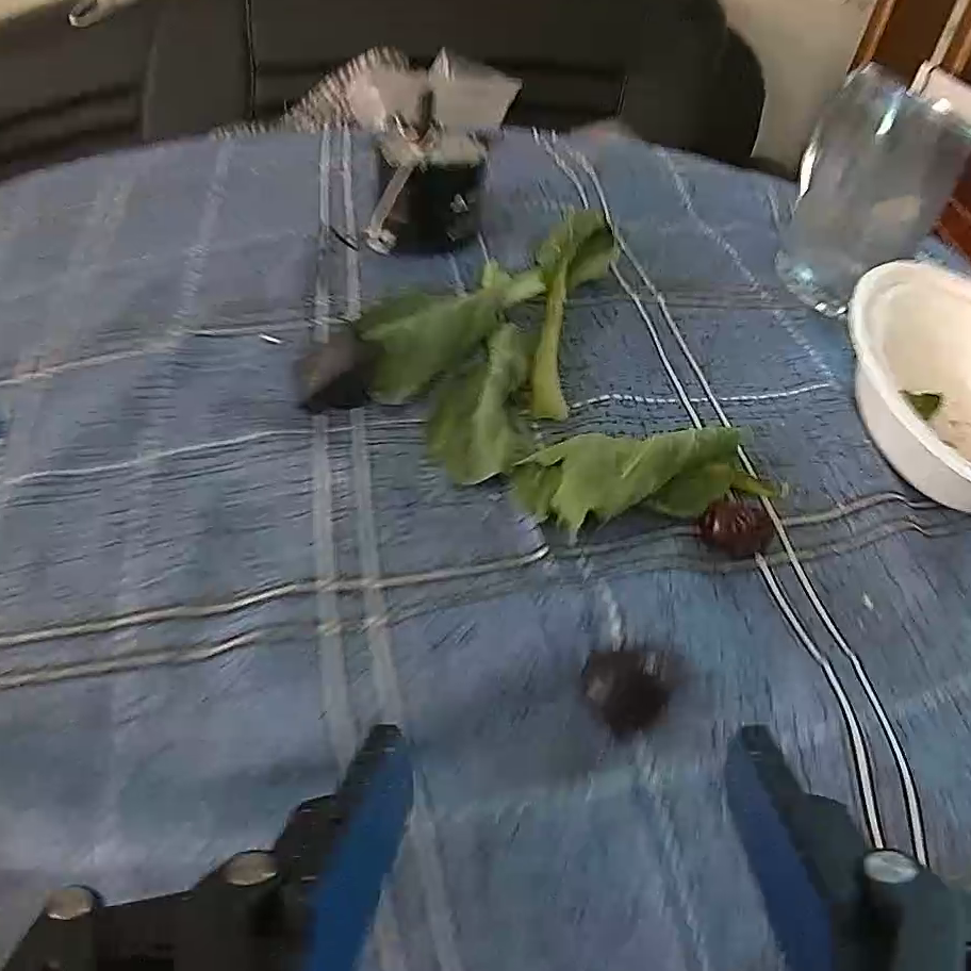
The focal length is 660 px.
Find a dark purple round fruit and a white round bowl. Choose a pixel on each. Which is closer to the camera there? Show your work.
Dark purple round fruit: at (628, 688), depth ≈ 18.4 cm
White round bowl: at (884, 363), depth ≈ 26.5 cm
Depths: 18.4 < 26.5
Closer to the camera: dark purple round fruit
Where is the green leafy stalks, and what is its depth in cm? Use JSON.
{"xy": [511, 384], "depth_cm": 24.4}
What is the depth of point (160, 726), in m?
0.160
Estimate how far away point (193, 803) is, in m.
0.151
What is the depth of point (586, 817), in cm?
17.3
